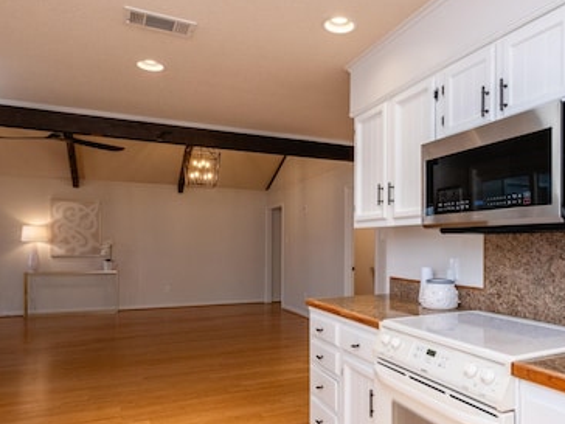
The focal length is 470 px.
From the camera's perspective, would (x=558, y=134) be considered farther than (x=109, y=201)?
No

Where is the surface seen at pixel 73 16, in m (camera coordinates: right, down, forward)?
(-1.04, -0.99, 2.62)

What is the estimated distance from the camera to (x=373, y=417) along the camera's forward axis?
210cm

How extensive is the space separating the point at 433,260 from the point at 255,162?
249 inches

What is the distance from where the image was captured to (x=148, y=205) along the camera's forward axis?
8994mm

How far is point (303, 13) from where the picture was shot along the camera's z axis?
2.42m

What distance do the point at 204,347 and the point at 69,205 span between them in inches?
168

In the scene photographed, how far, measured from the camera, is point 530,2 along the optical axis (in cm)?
171

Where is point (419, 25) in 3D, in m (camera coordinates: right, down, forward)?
(0.71, -0.95, 2.39)

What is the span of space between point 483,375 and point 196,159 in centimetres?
627

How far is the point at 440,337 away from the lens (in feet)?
5.34

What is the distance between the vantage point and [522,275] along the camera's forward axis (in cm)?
202

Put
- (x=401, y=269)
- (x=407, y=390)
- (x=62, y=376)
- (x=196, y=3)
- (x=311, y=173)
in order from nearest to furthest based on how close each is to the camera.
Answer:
(x=407, y=390), (x=196, y=3), (x=401, y=269), (x=62, y=376), (x=311, y=173)

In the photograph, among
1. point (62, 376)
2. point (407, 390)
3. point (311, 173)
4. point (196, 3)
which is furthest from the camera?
point (311, 173)

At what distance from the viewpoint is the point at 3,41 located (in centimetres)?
300

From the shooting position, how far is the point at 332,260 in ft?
22.6

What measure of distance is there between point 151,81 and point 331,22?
5.38 feet

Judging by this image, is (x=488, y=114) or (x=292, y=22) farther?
(x=292, y=22)

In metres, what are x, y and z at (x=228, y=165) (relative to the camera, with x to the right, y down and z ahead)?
(-0.92, -0.83, 8.79)

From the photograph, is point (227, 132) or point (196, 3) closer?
point (196, 3)

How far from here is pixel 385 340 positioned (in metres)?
1.93

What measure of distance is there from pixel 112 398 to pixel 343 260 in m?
3.62

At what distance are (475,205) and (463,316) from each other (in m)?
0.60
